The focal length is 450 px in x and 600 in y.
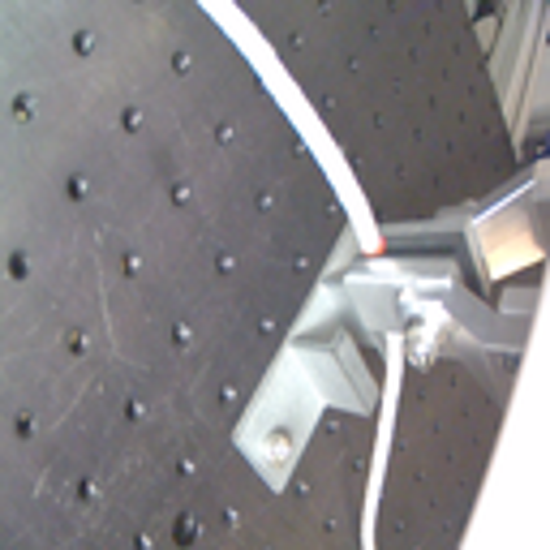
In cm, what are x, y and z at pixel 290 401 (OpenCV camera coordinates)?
(0.7, 3.7, 17.1)

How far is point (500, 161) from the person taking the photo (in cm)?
29.6

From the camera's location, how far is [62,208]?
4.83 inches

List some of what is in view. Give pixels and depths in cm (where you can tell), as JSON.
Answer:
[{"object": "grey bracket", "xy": [350, 358], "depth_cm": 15.6}, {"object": "cable", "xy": [307, 118]}]

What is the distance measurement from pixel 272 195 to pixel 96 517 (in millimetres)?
106

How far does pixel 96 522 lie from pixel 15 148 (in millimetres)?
88

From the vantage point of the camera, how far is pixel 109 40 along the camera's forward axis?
5.14 inches

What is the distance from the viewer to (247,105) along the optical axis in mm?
163

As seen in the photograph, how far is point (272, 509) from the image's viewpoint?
16.9 centimetres

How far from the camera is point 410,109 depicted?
22.6 cm

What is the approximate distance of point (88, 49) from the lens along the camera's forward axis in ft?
0.424

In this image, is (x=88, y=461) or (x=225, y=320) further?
(x=225, y=320)

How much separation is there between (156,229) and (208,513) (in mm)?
77

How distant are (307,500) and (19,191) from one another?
0.140 metres

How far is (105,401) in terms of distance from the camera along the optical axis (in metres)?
0.130

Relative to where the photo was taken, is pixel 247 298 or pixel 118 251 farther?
pixel 247 298

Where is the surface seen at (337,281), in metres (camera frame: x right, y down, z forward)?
(0.026, 0.002, 0.176)
